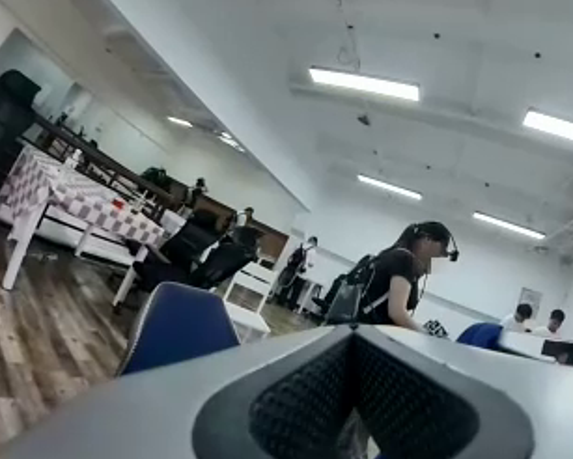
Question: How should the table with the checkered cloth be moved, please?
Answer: Clear the items off the top first, then lift it by its frame rather than pulling the cloth.

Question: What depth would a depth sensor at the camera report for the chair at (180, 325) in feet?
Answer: The chair at (180, 325) sits about 3.0 ft away.

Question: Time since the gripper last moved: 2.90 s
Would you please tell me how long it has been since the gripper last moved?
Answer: 2.90 s

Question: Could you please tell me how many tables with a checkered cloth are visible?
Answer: One

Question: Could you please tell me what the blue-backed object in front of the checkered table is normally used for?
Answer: Sitting on

